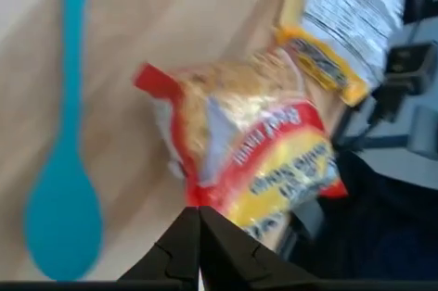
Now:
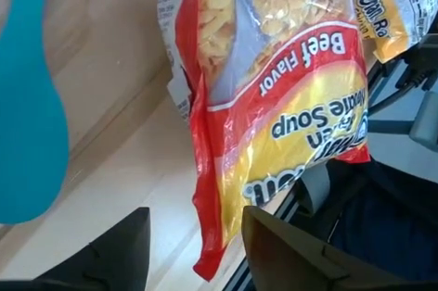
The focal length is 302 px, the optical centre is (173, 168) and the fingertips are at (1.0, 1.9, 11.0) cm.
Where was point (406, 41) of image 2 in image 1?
[365, 87]
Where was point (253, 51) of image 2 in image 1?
[226, 139]
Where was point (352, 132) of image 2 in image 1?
[319, 176]
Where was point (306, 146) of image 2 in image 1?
[280, 197]
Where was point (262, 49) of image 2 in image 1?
[232, 134]
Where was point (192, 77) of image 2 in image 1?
[186, 165]
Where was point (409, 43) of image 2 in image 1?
[368, 87]
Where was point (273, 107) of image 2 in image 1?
[249, 173]
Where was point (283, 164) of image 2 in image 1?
[264, 213]
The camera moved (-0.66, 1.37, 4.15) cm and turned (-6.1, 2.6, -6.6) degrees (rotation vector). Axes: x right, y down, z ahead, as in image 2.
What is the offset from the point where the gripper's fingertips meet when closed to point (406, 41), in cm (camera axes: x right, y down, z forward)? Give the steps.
Same point in image 1: (365, 87)
Lens distortion: small
Without the rotation = (365, 87) rotated by (6.1, -2.6, 6.6) degrees = (362, 77)
Disparity in x = 362 - 406 = -44 px
Pixels from centre = 362 - 173 = 189 px
Depth = (focal length * move right - pixels from centre * move ahead) / disparity = (302 * (-0.66) - 189 * 4.15) / (-44) = (-199.32 - 784.35) / (-44) = -983.67 / (-44) = 22.4 cm
Right of the camera ~ 17.6 cm
Down from the camera ~ -9.5 cm
From the fingertips = (right, down, depth) - fingertips = (17.6, -9.5, 22.4) - (1.0, 1.9, 11.0) = (16.6, -11.4, 11.4) cm
Between the fingers? no
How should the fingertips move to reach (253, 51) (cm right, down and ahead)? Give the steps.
Same point in image 1: (226, 139)
Lens distortion: small
Without the rotation = (226, 139) rotated by (6.1, -2.6, 6.6) degrees = (218, 112)
Disparity in y = 112 - 51 = 61 px
Pixels from centre = 112 - 168 = -56 px
Depth = (focal length * move down - pixels from centre * move ahead) / disparity = (302 * 1.37 - (-56) * 4.15) / 61 = (413.74 - (-232.4)) / 61 = 646.14 / 61 = 10.6 cm
Right of the camera = (x - centre x) * depth / focal length = (253 - 173) * 10.6 / 302 = 2.8 cm
Down from the camera = (y - centre y) * depth / focal length = (51 - 168) * 10.6 / 302 = -4.1 cm
From the fingertips = (right, down, depth) - fingertips = (2.8, -4.1, 10.6) - (1.0, 1.9, 11.0) = (1.8, -6.0, -0.4) cm
Between the fingers? no
